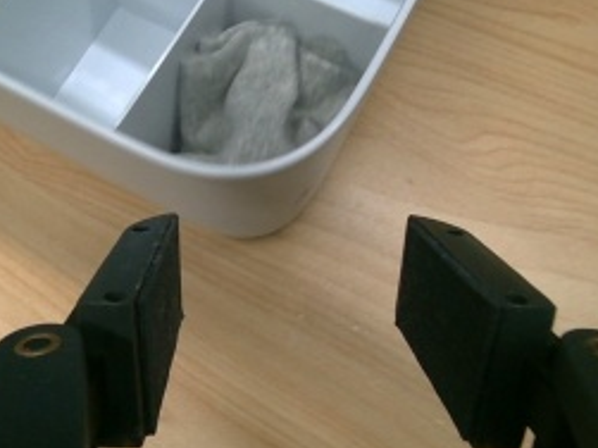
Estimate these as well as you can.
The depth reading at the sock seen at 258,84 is 18 cm.
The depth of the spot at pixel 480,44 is 23 cm.
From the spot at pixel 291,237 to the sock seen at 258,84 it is 6 cm.
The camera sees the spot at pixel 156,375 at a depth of 8 cm.
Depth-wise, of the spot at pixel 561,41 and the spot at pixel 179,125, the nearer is the spot at pixel 179,125.
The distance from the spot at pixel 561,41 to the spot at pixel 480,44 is 4 cm.
